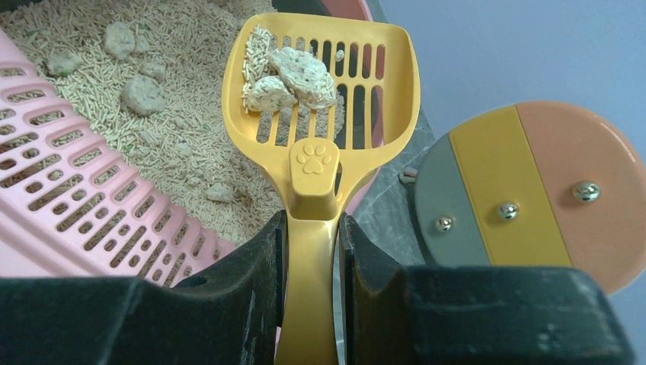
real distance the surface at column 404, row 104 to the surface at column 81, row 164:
0.169 m.
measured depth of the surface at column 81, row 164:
0.162 m.
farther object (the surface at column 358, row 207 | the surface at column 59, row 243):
The surface at column 358, row 207.
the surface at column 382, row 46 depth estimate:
0.208 m.
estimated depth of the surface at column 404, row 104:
0.181 m.
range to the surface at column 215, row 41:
0.300 m.
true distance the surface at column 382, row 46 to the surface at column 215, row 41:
0.171 m.
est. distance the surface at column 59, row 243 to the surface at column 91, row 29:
0.171 m.
